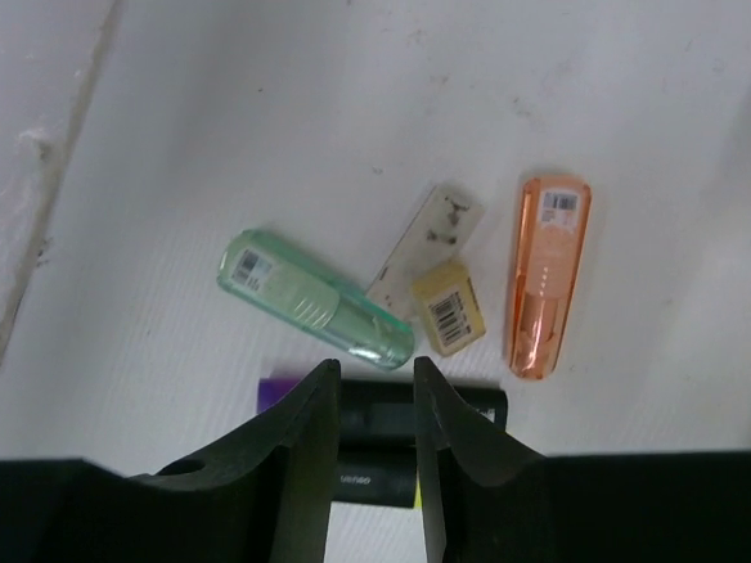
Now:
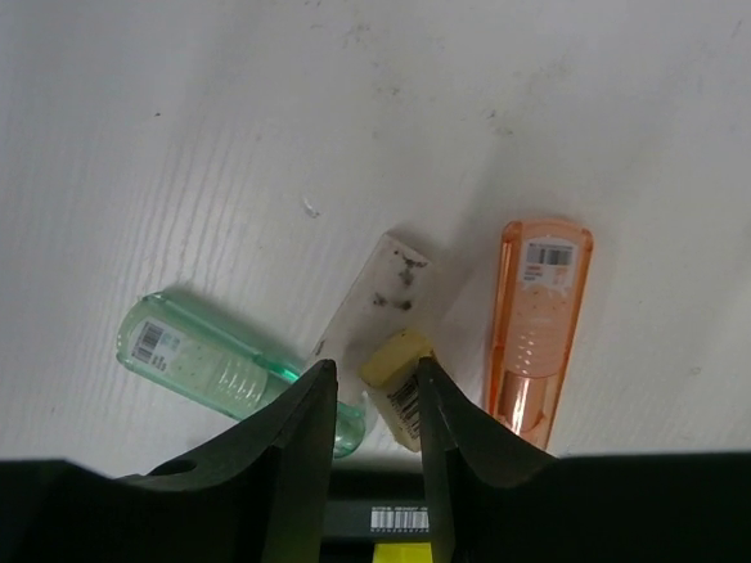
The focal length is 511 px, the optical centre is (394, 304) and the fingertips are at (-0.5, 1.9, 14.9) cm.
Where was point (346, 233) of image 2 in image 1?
[405, 185]
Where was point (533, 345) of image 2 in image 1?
[547, 272]
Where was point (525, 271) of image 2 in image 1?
[542, 214]
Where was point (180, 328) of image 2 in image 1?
[272, 256]
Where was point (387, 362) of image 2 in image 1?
[435, 284]
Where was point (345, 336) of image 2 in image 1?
[403, 264]
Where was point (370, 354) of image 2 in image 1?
[422, 277]
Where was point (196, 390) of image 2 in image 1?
[281, 307]
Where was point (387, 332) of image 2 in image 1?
[436, 260]
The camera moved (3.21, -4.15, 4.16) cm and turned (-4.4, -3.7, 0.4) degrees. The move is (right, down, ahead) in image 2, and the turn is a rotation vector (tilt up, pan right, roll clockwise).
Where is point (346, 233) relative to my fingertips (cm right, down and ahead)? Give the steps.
Match in image 1: (405, 185)
Lens distortion: small
Corrected for the turn = (405, 185) rotated by (4.4, 3.7, -0.4) degrees = (438, 142)
Shift in x = 438 − 346 = 92 px
Pixels from centre = 438 − 394 = 44 px
Depth = (focal length × move right − pixels from centre × move ahead) / shift = (511 × 3.21 − 44 × 4.16) / 92 = (1640.31 − 183.04) / 92 = 1457.27 / 92 = 15.8 cm
Right of the camera = (x − centre x) × depth / focal length = (346 − 394) × 15.8 / 511 = -1.5 cm
Down from the camera = (y − centre y) × depth / focal length = (233 − 304) × 15.8 / 511 = -2.2 cm
Offset = (right, down, depth) − fingertips = (-1.5, -2.2, 15.8) − (-0.5, 1.9, 14.9) = (-1.0, -4.1, 0.9) cm
Is that point where the fingertips would close? no
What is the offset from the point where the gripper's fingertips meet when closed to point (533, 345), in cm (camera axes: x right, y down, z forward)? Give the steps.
Match in image 1: (547, 272)
Lens distortion: small
Corrected for the turn = (547, 272) rotated by (4.4, 3.7, -0.4) degrees = (585, 230)
Shift in y = 230 − 345 = -115 px
Pixels from centre = 230 − 304 = -74 px
Depth = (focal length × move down − pixels from centre × move ahead) / shift = (511 × (-4.15) − (-74) × 4.16) / (-115) = (-2120.65 − (-307.84)) / (-115) = -1812.81 / (-115) = 15.8 cm
Right of the camera = (x − centre x) × depth / focal length = (533 − 394) × 15.8 / 511 = 4.3 cm
Down from the camera = (y − centre y) × depth / focal length = (345 − 304) × 15.8 / 511 = 1.3 cm
Offset = (right, down, depth) − fingertips = (4.3, 1.3, 15.8) − (-0.5, 1.9, 14.9) = (4.8, -0.6, 0.9) cm
Is that point where the fingertips would close? maybe
